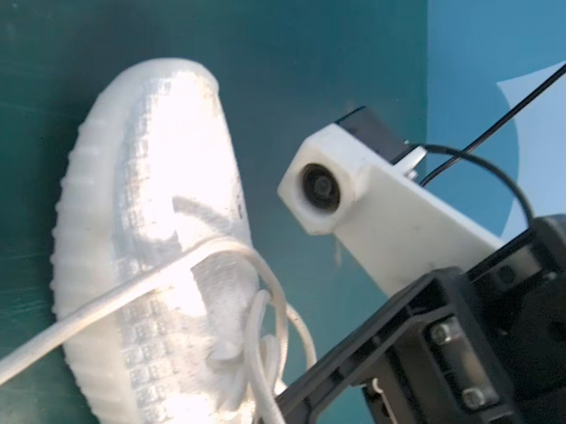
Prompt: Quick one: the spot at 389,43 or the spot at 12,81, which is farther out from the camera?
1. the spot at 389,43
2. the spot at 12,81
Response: 1. the spot at 389,43

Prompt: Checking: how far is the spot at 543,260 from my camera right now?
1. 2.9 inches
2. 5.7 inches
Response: 2. 5.7 inches

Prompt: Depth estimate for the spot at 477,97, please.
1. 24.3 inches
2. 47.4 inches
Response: 1. 24.3 inches

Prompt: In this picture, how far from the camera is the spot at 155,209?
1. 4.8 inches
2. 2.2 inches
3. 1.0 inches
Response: 1. 4.8 inches

